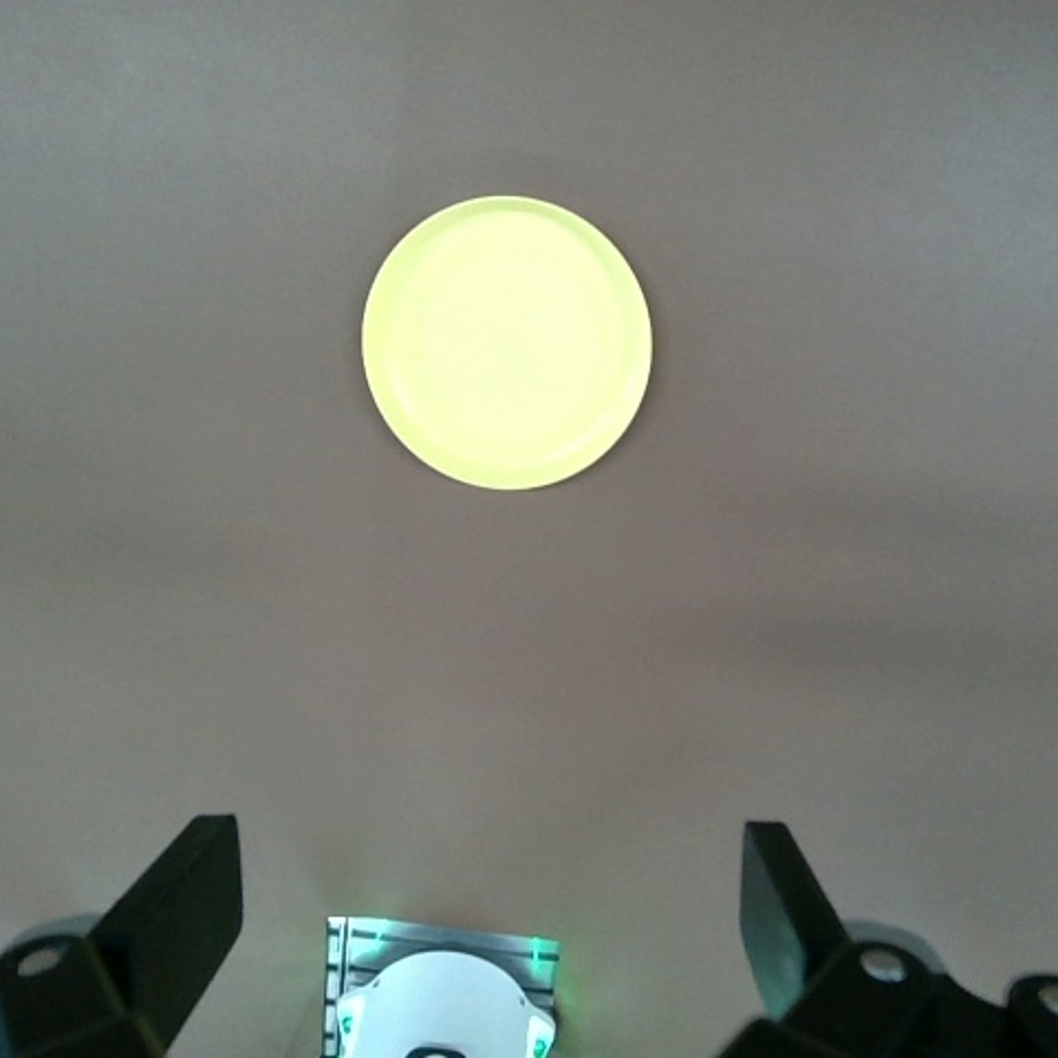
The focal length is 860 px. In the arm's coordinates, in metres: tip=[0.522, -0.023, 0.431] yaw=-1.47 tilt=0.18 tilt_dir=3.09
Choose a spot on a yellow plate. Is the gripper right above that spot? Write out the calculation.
Yellow plate: pixel (510, 342)
Where the gripper would land: (550, 436)
Gap right in the picture ≈ -0.026 m
Gap up in the picture ≈ 0.063 m
Picture right, in the arm's axes = (cos(yaw), sin(yaw)) = (cos(-1.47), sin(-1.47)) = (0.101, -0.995)
Picture up, in the arm's axes = (-sin(yaw), cos(yaw)) = (0.995, 0.101)
Move = gap right × picture right + gap up × picture up = -0.026 × (0.101, -0.995) + 0.063 × (0.995, 0.101) = (0.060, 0.032) m
Target = tip + move = (0.522, -0.023) + (0.060, 0.032) = (0.582, 0.009) m
Distance to move = √(0.060² + 0.032²) = 0.068 m
Lined up (within 0.02 m)? 0.068 ≥ 0.02, so no
